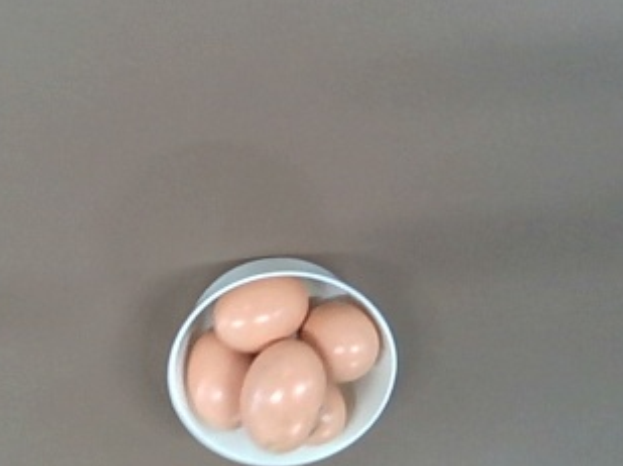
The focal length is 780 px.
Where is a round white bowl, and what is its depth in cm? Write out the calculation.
Location: (371, 392)
Edges: (224, 454), (340, 281)
Apparent size = √((340 - 224)² + (454 - 281)²) = 208 px
True size ≈ 11.2 cm
Distance = focal length × true size / apparent size = 780 × 11.2 / 208 = 42.0 cm
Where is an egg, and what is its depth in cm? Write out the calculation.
Location: (265, 311)
Edges: (216, 334), (308, 291)
Apparent size = √((308 - 216)² + (334 - 291)²) = 102 px
True size ≈ 5.2 cm
Distance = focal length × true size / apparent size = 780 × 5.2 / 102 = 39.8 cm
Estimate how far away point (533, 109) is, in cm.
39.7
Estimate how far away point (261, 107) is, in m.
0.395
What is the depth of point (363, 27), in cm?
38.0
